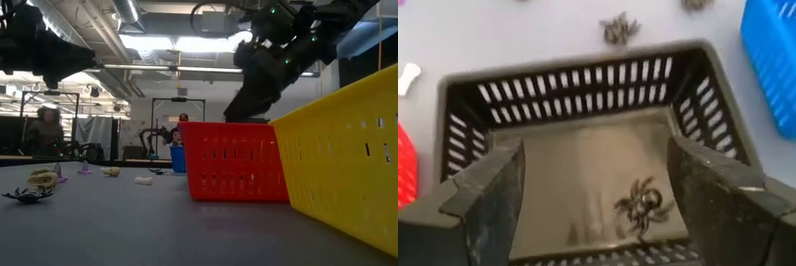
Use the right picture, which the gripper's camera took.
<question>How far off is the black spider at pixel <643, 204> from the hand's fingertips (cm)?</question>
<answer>10.0</answer>
